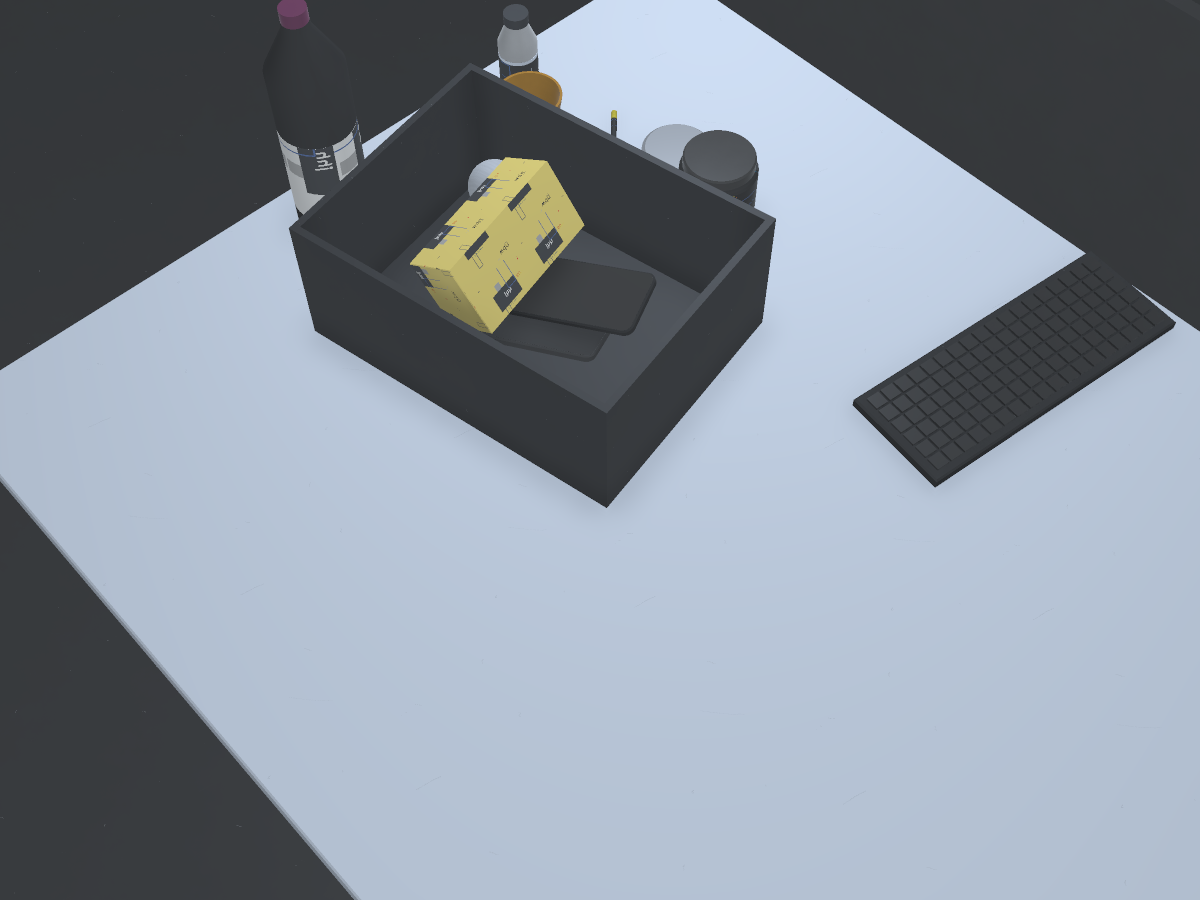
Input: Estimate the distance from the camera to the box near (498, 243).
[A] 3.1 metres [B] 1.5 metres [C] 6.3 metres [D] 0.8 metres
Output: B
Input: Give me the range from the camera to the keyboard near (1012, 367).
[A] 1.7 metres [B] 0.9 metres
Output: A
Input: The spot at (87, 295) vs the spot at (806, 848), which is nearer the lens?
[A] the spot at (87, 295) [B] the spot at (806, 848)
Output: B
